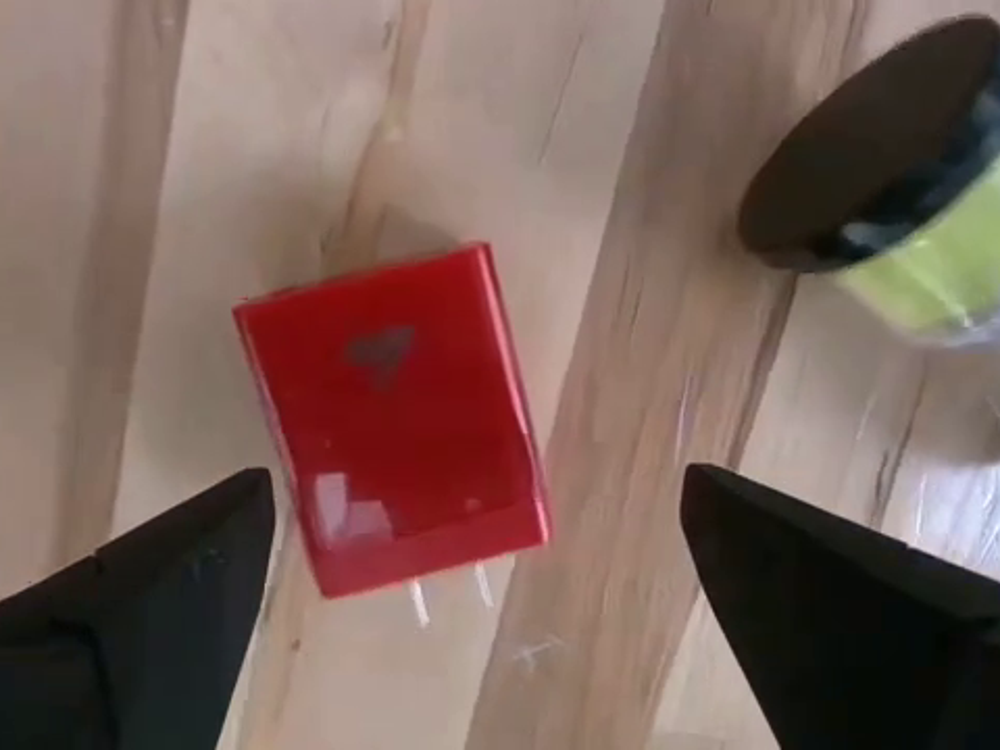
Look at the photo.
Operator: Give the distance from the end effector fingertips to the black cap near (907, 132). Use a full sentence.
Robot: The black cap near (907, 132) sits 8.4 centimeters from the gripper's fingertips.
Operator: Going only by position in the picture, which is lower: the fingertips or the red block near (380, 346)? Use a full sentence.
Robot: The fingertips are lower in the picture.
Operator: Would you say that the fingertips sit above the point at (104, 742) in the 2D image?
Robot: Yes.
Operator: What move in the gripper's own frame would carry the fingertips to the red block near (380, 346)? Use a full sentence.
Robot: The hand-frame displacement from the fingertips to the red block near (380, 346) is 1.8 centimeters left, 2.2 centimeters up and 0.7 centimeters forward.
